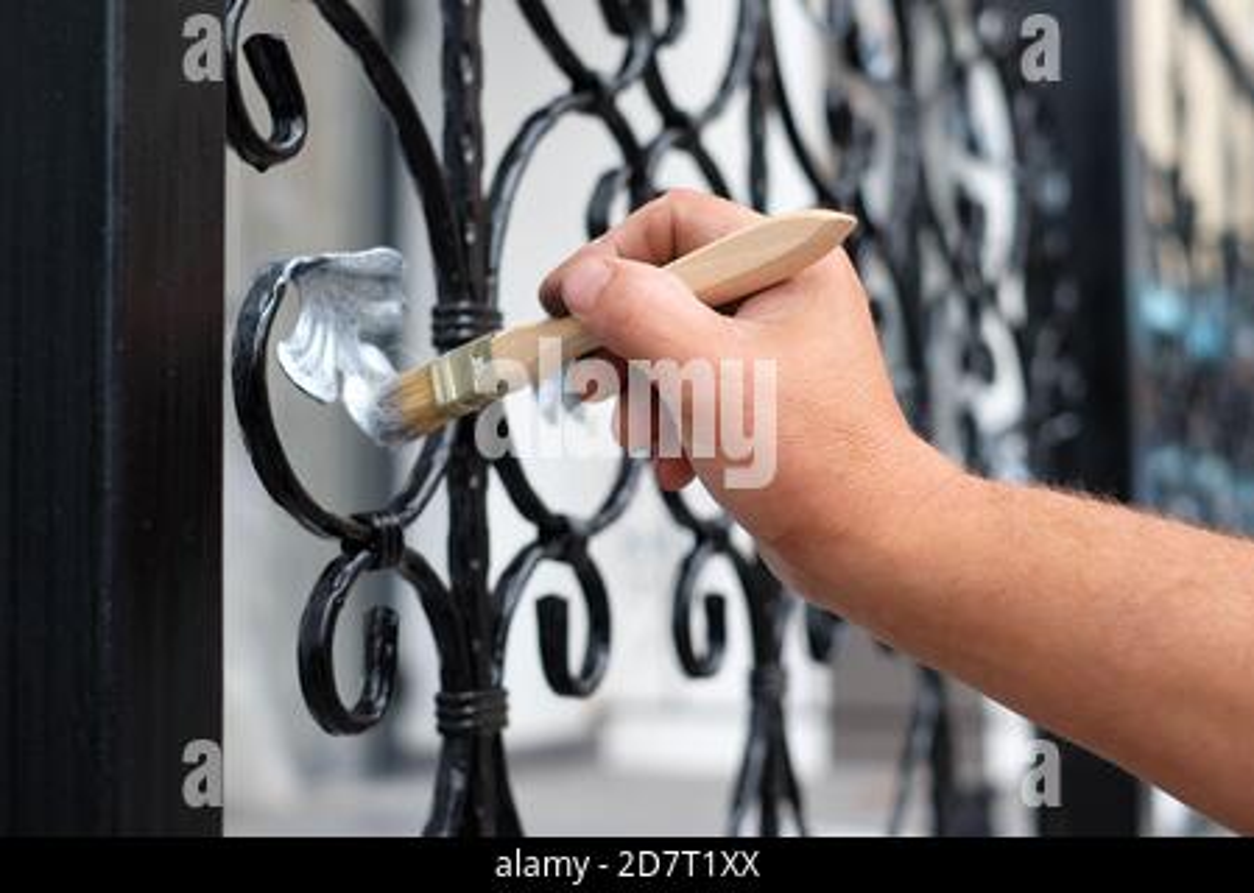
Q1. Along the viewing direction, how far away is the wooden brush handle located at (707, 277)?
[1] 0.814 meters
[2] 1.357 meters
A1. [1] 0.814 meters

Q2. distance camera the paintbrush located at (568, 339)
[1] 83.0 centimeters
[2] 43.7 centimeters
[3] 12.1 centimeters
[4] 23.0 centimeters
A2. [1] 83.0 centimeters

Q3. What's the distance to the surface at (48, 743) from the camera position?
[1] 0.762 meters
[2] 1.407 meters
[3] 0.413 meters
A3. [1] 0.762 meters

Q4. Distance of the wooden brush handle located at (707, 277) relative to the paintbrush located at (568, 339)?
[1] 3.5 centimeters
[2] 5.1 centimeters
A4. [2] 5.1 centimeters

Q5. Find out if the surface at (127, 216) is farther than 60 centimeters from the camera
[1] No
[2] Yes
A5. [2] Yes

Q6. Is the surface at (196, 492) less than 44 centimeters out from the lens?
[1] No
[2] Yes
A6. [1] No

